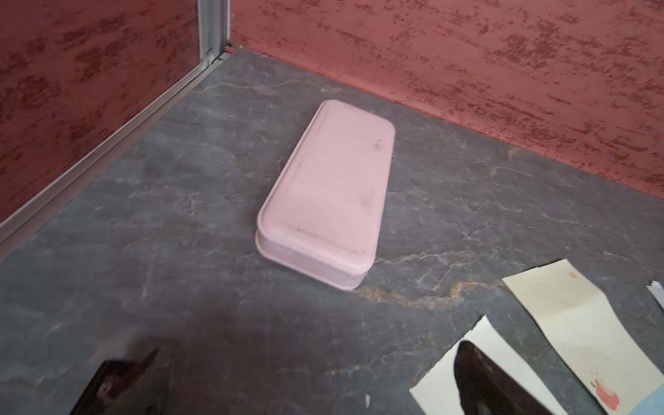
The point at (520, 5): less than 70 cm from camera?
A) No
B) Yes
B)
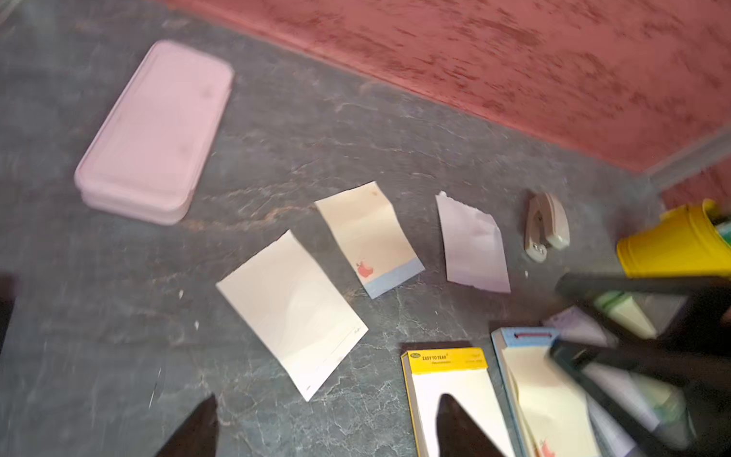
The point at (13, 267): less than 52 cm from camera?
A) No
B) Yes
B)
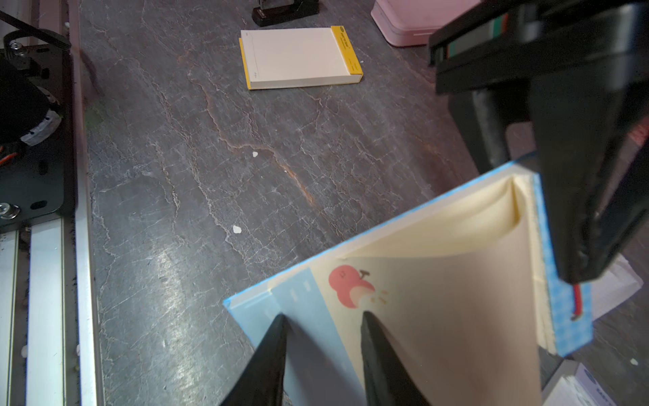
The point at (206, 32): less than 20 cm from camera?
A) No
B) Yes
A)
